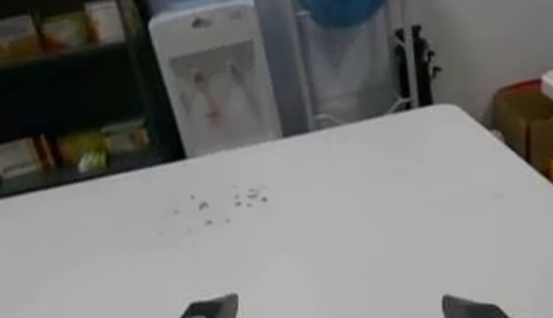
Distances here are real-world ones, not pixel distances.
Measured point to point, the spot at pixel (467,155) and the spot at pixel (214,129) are 3.8ft apart.
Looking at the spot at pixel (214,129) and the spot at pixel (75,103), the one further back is the spot at pixel (75,103).
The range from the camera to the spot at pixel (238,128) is 5.4ft.
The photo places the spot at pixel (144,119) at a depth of 6.1ft.
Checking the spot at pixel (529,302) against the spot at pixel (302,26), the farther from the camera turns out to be the spot at pixel (302,26).
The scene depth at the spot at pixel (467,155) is 1.8ft.
